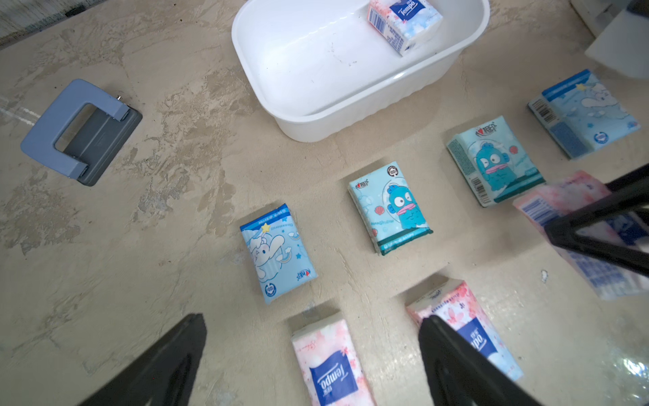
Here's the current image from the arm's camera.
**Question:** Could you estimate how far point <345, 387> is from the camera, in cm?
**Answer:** approximately 17.8 cm

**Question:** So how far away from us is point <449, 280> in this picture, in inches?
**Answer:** approximately 8.4 in

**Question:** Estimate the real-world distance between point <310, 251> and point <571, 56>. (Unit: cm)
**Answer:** approximately 37.1 cm

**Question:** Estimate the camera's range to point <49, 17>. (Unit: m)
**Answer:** approximately 0.362 m

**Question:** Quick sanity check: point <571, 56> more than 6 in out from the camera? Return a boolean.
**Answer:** true

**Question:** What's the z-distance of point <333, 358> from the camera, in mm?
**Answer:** approximately 184 mm

